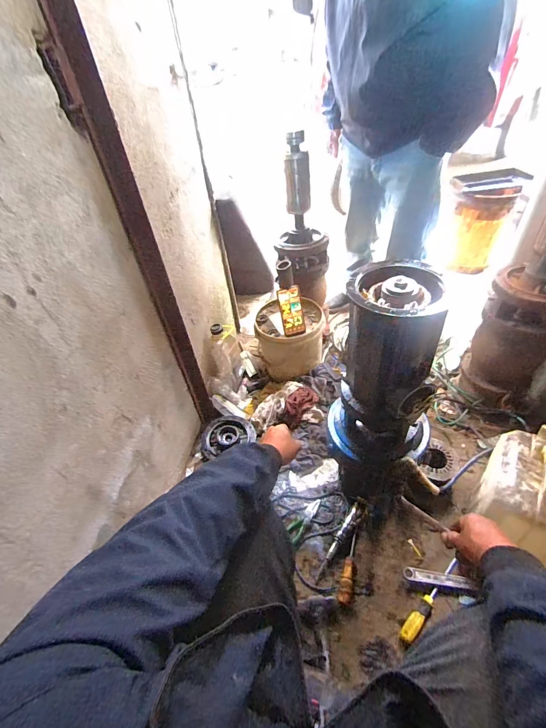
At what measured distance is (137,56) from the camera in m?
0.739

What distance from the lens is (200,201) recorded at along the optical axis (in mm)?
1085

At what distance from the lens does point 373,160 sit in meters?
1.090

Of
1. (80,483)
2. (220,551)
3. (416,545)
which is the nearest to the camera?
(220,551)

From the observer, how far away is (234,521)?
482mm

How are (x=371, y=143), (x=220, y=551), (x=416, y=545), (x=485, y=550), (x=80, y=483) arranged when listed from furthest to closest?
(x=371, y=143), (x=416, y=545), (x=80, y=483), (x=485, y=550), (x=220, y=551)

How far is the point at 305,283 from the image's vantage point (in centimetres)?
134.6

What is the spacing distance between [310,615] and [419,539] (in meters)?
0.355

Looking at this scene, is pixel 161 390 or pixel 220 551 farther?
pixel 161 390

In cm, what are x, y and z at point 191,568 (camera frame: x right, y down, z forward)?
(-8.8, 22.0, 36.3)

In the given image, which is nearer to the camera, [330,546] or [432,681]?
[432,681]

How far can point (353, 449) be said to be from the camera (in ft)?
2.650

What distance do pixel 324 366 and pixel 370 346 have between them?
0.659 metres

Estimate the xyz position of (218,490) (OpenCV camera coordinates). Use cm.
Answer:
(-7.5, 17.5, 46.8)

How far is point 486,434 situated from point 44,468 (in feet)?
3.907

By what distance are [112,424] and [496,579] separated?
2.404ft

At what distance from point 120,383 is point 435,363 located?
1087 mm

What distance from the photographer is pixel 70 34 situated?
21.19 inches

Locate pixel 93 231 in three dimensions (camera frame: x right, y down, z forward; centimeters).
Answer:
(-34.3, -25.3, 64.7)

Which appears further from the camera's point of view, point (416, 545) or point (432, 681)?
point (416, 545)

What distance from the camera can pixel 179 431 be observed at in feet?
3.529

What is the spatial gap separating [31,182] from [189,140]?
61.1 centimetres

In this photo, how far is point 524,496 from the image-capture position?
25.80 inches
